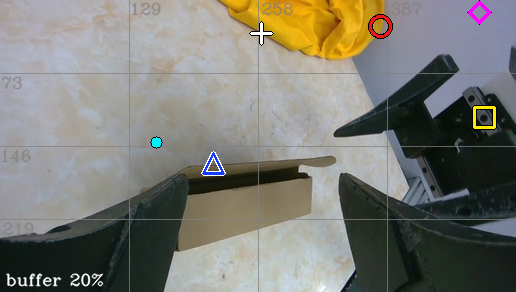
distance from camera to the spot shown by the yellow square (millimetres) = 214
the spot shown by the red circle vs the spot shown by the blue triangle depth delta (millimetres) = 330
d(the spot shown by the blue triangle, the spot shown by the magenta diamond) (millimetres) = 671
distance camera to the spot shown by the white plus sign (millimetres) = 510
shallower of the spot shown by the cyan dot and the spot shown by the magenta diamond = spot shown by the cyan dot
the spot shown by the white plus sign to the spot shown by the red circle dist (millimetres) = 385
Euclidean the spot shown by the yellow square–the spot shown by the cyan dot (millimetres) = 338
